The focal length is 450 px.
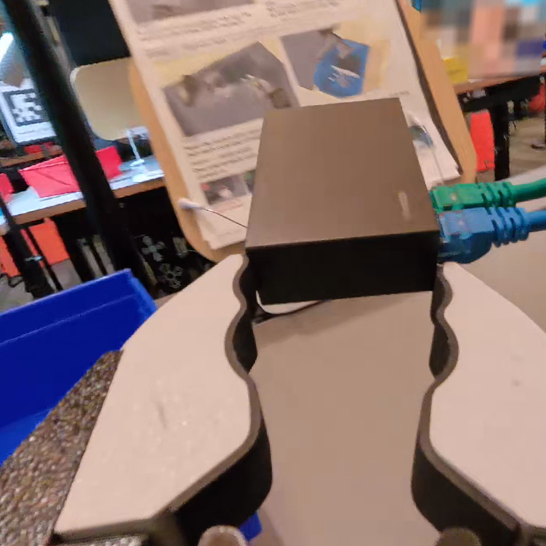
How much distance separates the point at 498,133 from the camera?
2.394m

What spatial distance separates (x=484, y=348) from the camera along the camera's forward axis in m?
0.085

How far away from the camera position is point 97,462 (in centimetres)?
7.2

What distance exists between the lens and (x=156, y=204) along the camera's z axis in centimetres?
180.2

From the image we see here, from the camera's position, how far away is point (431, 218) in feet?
0.391

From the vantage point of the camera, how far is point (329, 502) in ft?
0.897

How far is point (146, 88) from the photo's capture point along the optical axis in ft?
1.527

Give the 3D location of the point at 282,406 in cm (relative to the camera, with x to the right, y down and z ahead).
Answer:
(1.1, 11.3, 37.1)

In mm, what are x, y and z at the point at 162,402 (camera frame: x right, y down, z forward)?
(-18, 23, 82)

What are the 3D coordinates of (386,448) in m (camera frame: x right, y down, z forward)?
(0.081, 0.123, 0.299)

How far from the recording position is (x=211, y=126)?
46.6 cm

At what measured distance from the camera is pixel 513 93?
6.713 ft
